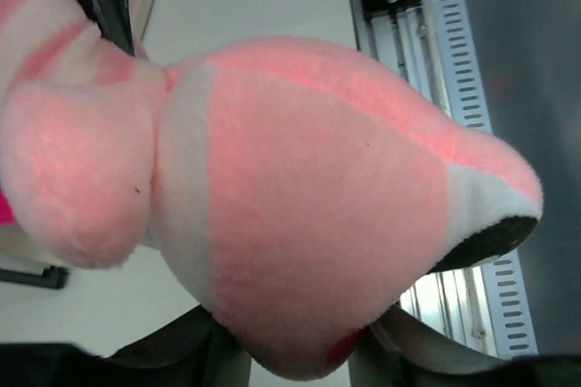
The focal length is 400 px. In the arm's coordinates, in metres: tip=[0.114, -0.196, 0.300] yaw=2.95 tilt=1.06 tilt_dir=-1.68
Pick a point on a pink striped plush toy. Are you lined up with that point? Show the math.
Pink striped plush toy: at (295, 181)
Where the gripper would land if lowered vertically: (299, 278)
Gap right in the picture ≈ 0.011 m
Gap up in the picture ≈ 0.015 m
Picture right, in the arm's axes = (cos(yaw), sin(yaw)) = (cos(2.95), sin(2.95)) = (-0.982, 0.190)
Picture up, in the arm's axes = (-sin(yaw), cos(yaw)) = (-0.190, -0.982)
Move = gap right × picture right + gap up × picture up = 0.011 × (-0.982, 0.190) + 0.015 × (-0.190, -0.982) = (-0.014, -0.013) m
Goal = tip + move = (0.114, -0.196) + (-0.014, -0.013) = (0.100, -0.209) m
Length of the move = √((-0.014)² + (-0.013)²) = 0.019 m
Lined up (within 0.02 m)? 0.019 < 0.02, so yes
